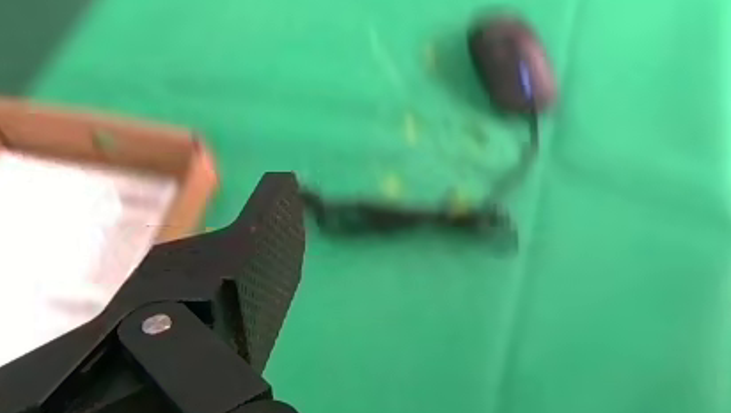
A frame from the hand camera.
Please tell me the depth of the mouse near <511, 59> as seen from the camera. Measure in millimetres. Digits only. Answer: 566
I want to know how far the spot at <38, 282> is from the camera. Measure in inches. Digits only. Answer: 21.9
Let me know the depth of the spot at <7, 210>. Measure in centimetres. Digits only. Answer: 58.6
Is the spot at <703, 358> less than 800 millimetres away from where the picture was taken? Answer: Yes
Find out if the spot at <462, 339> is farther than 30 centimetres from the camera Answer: Yes
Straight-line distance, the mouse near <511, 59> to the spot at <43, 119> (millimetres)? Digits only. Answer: 333
